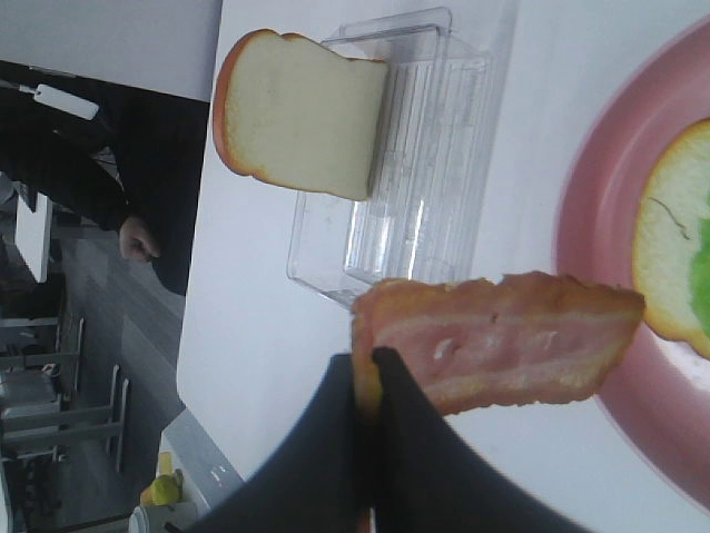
Input: How far off is pixel (263, 256) from pixel (511, 496)? (Unit: cm) Reply in plain English.
Output: Around 51.8 centimetres.
Input: Please estimate how far pixel (147, 115) lies from pixel (358, 50). (Unit: cm) Reply in plain English.
Output: roughly 84.3 centimetres
Input: Given pixel (358, 50) and pixel (263, 256), return the one farther from the camera. Reply in plain English.
Output: Pixel (263, 256).
Input: need distance pixel (27, 311) to pixel (67, 295)
(Unit: cm) Reply in plain English.
Output: roughly 30.0 centimetres
Input: Pixel (27, 311) closer than 600 centimetres to the lens? Write 1 for yes and 0 for no.
Output: 1
Input: Quick one: depth of pixel (511, 496)? (Unit: cm) Reply in plain English.
Output: Depth: 6.8 centimetres.
Input: I'd like the distance from the camera to pixel (67, 295). (Unit: cm) Reply in plain English.
Output: Depth: 419.2 centimetres.
Input: I'd like the distance from the camera to pixel (147, 115). (Unit: cm) Reply in plain English.
Output: It's roughly 112.1 centimetres from the lens.
